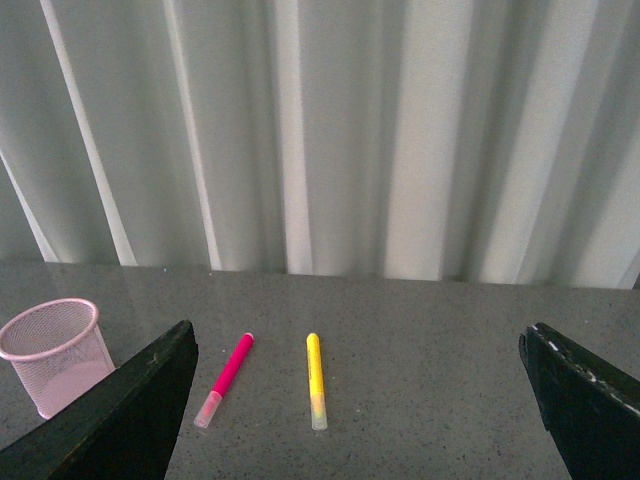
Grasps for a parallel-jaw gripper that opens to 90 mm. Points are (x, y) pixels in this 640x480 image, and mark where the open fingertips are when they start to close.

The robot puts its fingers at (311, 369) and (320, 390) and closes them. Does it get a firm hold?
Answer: No

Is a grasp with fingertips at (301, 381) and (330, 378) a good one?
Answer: Yes

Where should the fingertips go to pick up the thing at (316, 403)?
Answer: [[299, 377], [330, 375]]

